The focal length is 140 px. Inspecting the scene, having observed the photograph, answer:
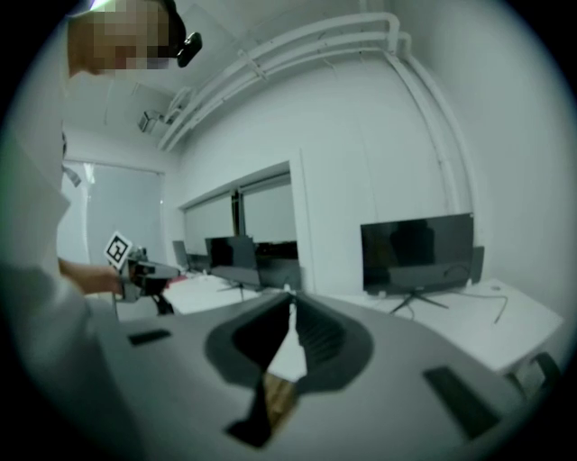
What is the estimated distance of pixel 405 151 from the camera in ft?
2.325

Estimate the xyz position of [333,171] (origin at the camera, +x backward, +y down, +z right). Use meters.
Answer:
(-0.924, -0.402, 0.297)

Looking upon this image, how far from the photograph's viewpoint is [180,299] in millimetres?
854

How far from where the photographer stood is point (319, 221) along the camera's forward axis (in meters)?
0.965

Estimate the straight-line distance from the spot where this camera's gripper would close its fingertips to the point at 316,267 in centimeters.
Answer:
92.1

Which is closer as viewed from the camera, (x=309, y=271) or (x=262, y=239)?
(x=309, y=271)

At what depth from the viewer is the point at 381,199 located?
0.800 m

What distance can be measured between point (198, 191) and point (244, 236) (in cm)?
140.7

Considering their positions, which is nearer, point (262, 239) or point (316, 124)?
point (316, 124)

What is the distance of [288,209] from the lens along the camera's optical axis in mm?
1252

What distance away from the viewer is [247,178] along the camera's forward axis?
130.7cm

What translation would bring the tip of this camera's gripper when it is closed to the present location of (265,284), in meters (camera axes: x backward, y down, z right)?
(-0.966, 0.431, -0.213)

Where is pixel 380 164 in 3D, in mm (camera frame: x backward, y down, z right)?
(-793, -431, 603)

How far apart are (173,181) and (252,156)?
192.7 centimetres

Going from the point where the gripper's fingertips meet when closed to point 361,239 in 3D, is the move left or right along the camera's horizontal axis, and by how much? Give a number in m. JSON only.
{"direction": "right", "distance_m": 0.355}

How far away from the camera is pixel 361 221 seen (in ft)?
2.795

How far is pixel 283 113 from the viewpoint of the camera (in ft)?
3.573

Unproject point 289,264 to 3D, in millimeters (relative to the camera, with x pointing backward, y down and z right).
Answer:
(-959, 269, -15)

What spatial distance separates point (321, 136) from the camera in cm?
95.1

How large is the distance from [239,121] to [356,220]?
1708mm

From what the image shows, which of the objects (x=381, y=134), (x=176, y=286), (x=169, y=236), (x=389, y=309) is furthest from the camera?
(x=169, y=236)

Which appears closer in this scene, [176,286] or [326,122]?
[326,122]

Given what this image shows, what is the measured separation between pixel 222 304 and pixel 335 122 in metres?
1.603

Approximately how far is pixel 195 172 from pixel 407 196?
2545 mm

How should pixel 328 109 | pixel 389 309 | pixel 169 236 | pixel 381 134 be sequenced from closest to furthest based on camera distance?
1. pixel 389 309
2. pixel 381 134
3. pixel 328 109
4. pixel 169 236

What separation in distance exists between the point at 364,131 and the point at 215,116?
211.8 centimetres

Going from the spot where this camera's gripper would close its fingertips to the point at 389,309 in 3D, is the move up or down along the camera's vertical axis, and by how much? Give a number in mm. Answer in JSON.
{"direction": "down", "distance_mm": 383}
